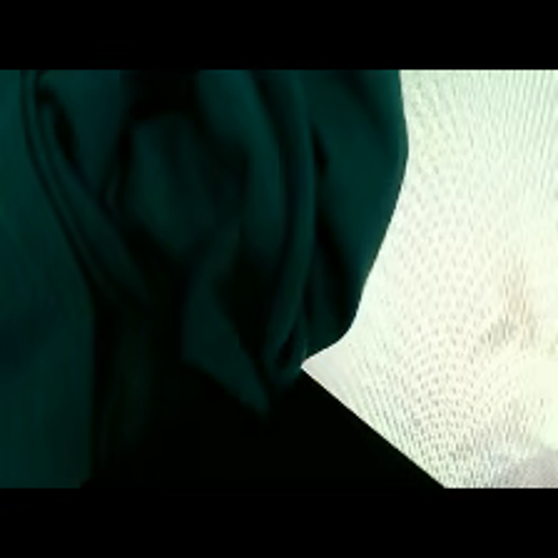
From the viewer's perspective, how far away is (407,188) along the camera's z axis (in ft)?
0.699

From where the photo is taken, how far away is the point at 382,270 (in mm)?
222
